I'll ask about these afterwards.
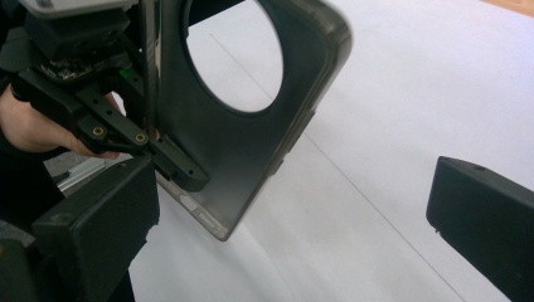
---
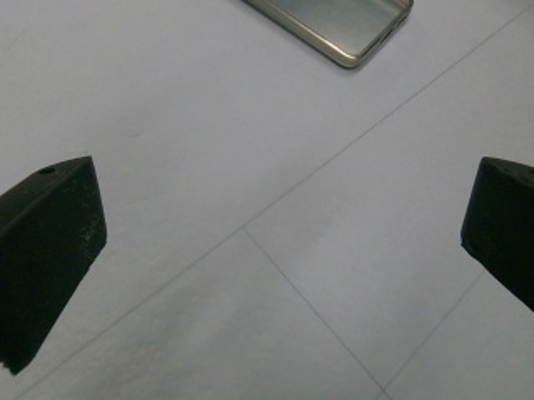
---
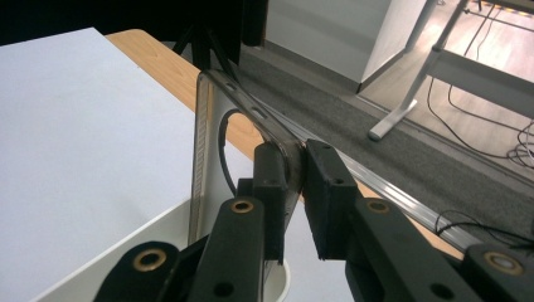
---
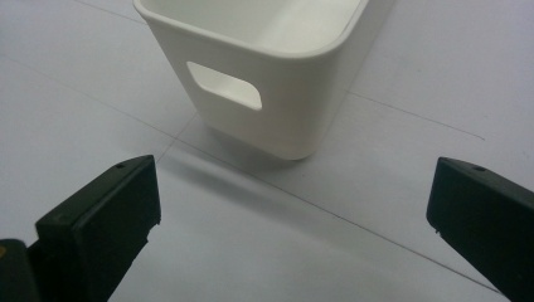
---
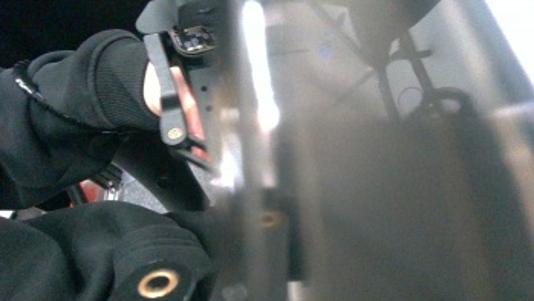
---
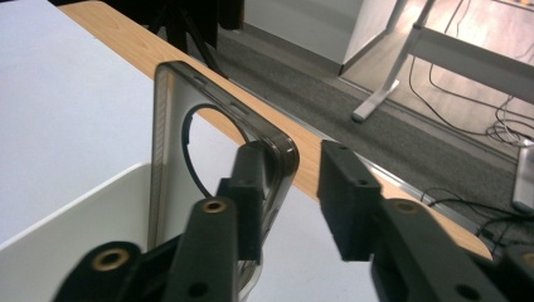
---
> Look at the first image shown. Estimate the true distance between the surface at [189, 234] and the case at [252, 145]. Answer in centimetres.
That's roughly 14.7 centimetres.
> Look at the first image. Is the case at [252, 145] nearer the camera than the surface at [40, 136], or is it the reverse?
The case at [252, 145], I think.
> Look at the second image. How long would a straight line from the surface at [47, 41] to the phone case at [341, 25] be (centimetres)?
Straight line: 17.6 centimetres.
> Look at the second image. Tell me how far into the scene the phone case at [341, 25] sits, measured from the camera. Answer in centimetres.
Approximately 23.4 centimetres.
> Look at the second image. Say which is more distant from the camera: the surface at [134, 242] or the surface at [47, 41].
The surface at [47, 41], by depth.
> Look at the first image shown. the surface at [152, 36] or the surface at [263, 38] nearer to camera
Going with the surface at [152, 36].
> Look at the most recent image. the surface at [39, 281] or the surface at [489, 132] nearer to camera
It looks like the surface at [39, 281] is nearer.
